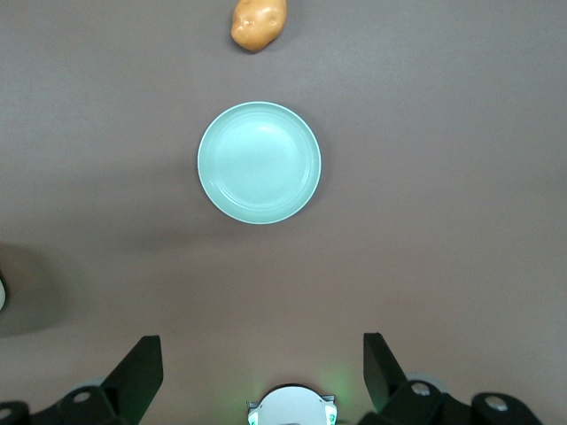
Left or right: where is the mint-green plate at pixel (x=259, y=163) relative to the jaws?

left

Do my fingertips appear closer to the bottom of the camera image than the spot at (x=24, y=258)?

yes

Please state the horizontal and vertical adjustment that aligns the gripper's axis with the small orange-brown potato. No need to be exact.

32 mm left, 270 mm up

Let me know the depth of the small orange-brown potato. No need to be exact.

463 mm

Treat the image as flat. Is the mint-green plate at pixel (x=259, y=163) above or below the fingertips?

above

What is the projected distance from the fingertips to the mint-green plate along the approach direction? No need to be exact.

420 mm

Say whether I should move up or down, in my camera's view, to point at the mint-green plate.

up

